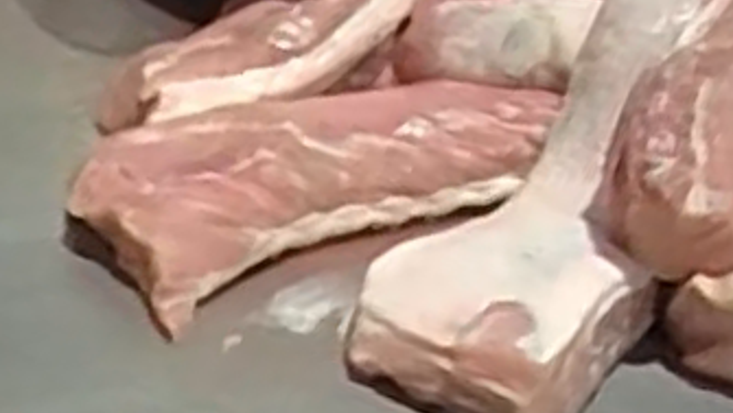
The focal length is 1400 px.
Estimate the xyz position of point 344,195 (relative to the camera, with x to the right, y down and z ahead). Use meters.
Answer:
(-0.013, -0.007, 0.856)

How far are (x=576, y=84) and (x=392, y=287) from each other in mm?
233

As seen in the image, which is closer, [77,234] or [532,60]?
[77,234]

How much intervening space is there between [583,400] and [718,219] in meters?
0.120

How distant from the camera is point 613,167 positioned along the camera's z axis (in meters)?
0.768

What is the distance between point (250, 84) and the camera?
0.922m

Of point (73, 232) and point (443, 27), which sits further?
point (443, 27)

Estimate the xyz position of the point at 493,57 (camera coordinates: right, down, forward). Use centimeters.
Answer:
(8.7, -10.2, 95.2)

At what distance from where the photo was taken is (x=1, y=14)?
3.684 feet

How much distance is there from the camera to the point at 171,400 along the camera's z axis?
716 millimetres

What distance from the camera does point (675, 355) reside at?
2.571 ft

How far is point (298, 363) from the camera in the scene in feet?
2.459

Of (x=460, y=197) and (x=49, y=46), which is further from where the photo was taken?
(x=49, y=46)

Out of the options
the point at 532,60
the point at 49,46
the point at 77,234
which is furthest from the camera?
the point at 49,46

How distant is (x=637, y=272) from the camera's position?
75.8 cm

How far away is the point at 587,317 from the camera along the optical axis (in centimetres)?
71.0

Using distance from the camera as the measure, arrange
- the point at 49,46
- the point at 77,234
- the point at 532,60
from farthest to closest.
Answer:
1. the point at 49,46
2. the point at 532,60
3. the point at 77,234

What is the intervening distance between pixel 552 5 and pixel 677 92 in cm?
23.4

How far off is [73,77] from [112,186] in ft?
0.740

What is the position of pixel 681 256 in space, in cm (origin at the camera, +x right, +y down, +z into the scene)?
(17.0, 2.7, 74.4)

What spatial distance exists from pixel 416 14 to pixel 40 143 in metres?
0.273

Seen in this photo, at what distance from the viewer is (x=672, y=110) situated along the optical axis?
73.6 cm

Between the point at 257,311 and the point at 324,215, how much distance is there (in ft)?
0.287
